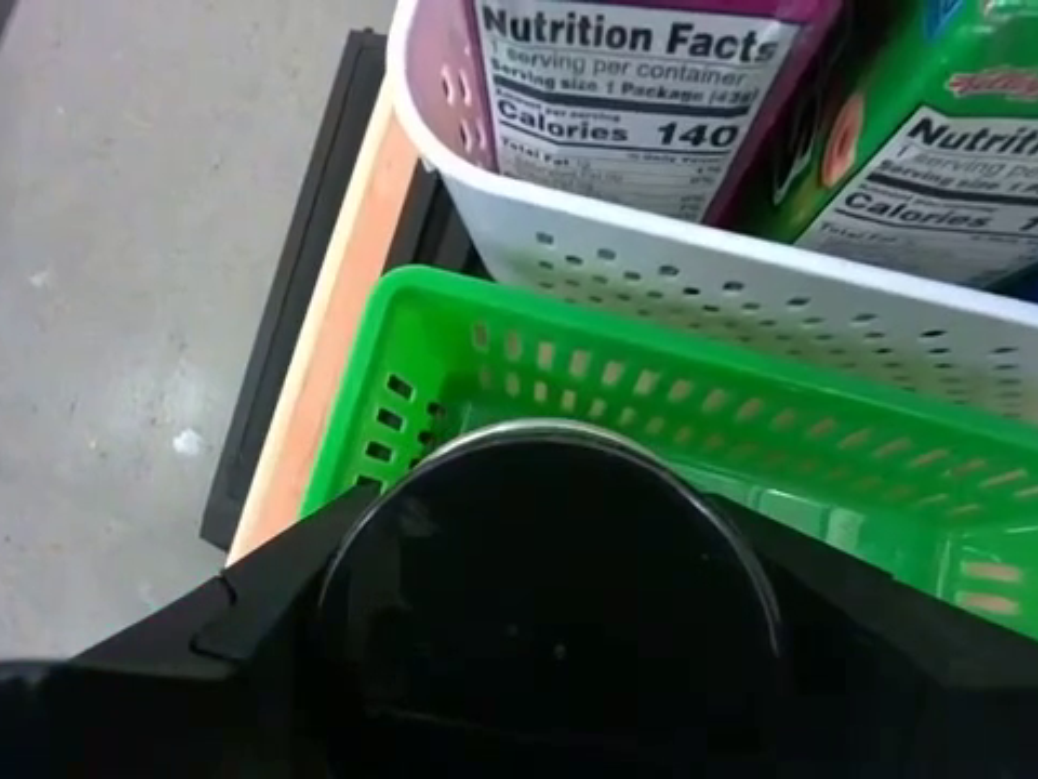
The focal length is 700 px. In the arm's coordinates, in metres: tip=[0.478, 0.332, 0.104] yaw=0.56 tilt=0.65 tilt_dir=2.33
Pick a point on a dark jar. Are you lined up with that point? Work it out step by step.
Dark jar: pixel (546, 572)
Spot straight below the gripper: (535, 518)
Offset right in the image ≈ 0.003 m
Offset up in the image ≈ -0.010 m
Image right, in the arm's axes = (cos(yaw), sin(yaw)) = (cos(0.56), sin(0.56)) = (0.847, 0.531)
Image up, in the arm's axes = (-sin(yaw), cos(yaw)) = (-0.531, 0.847)
Move = offset right × image right + offset up × image up = 0.003 × (0.847, 0.531) + (-0.010) × (-0.531, 0.847) = (0.008, -0.007) m
Target = tip + move = (0.478, 0.332) + (0.008, -0.007) = (0.486, 0.325) m
Distance to move = √(0.008² + (-0.007)²) = 0.011 m
Lined up (within 0.02 m)? 0.011 < 0.02, so yes
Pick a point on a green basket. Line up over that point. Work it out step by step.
Green basket: pixel (898, 464)
Spot straight below the gripper: (535, 518)
Offset right in the image ≈ 0.072 m
Offset up in the image ≈ 0.014 m
Image right, in the arm's axes = (cos(yaw), sin(yaw)) = (cos(0.56), sin(0.56)) = (0.847, 0.531)
Image up, in the arm's axes = (-sin(yaw), cos(yaw)) = (-0.531, 0.847)
Move = offset right × image right + offset up × image up = 0.072 × (0.847, 0.531) + 0.014 × (-0.531, 0.847) = (0.054, 0.050) m
Target = tip + move = (0.478, 0.332) + (0.054, 0.050) = (0.532, 0.382) m
Distance to move = √(0.054² + 0.050²) = 0.074 m
Lined up to begin with (within 0.02 m)? 0.074 ≥ 0.02, so no
